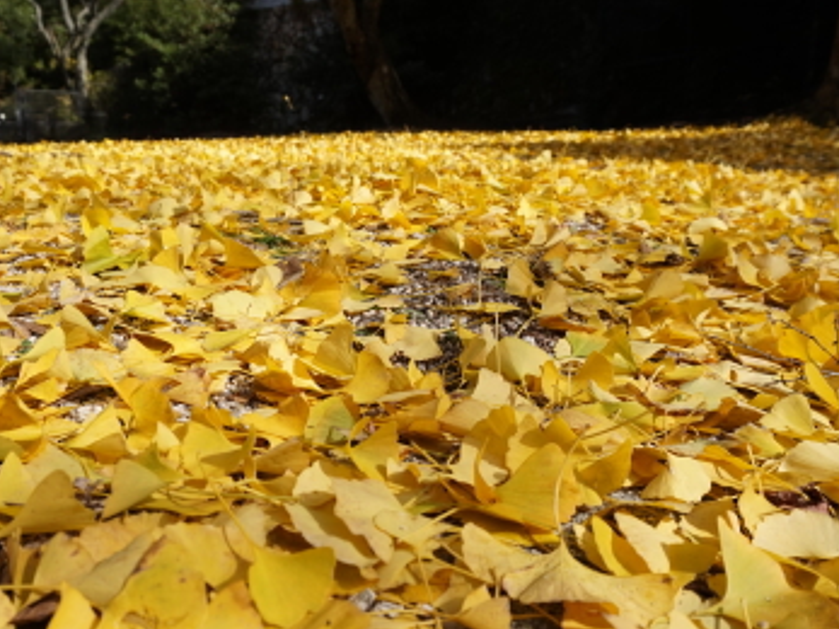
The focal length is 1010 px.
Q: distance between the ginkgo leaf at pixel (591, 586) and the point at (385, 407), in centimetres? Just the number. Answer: 17.4
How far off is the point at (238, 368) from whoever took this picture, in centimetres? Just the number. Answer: 55.9
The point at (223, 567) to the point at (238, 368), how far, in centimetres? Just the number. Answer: 22.0
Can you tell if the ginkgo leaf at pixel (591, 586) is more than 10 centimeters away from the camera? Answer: yes
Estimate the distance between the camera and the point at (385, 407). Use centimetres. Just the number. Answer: 50.8
